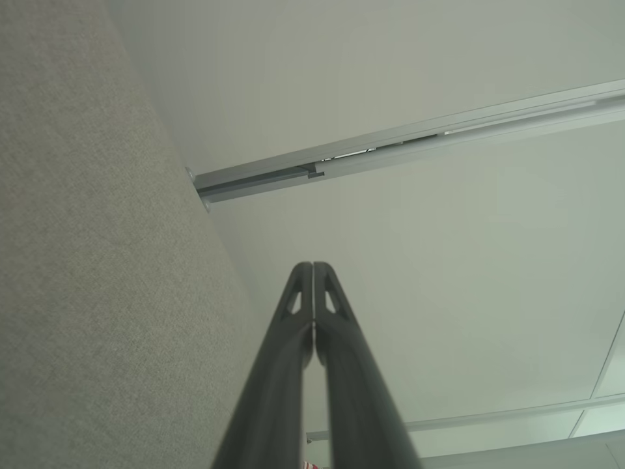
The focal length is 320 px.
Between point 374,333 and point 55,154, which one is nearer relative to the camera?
point 55,154

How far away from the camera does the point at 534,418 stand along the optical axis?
1080 millimetres

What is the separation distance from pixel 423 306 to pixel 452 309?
81 millimetres

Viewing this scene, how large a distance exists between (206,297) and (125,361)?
0.133 meters

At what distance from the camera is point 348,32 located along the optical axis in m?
0.538

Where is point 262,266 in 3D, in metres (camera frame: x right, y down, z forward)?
(-0.127, 0.081, 0.805)

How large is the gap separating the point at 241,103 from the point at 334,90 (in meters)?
0.172

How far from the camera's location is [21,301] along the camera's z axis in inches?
5.85

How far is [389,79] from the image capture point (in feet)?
1.888

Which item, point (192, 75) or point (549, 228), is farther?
point (549, 228)

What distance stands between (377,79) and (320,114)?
0.389 feet

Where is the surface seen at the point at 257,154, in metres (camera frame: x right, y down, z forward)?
(-0.110, -0.159, 0.650)

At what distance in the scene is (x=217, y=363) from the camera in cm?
32.0

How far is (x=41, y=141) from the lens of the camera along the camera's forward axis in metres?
0.181

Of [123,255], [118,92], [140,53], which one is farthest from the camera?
[140,53]

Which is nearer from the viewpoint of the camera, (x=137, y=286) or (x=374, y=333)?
(x=137, y=286)

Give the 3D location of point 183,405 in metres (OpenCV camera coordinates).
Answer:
(-0.104, 0.138, 0.249)

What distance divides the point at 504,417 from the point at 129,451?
1.310 metres

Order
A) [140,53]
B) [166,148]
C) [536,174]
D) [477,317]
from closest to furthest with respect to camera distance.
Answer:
[166,148], [140,53], [536,174], [477,317]

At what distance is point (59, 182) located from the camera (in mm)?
187

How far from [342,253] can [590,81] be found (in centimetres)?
59.0

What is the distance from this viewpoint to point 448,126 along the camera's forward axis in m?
0.623

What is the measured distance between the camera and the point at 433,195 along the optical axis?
700mm
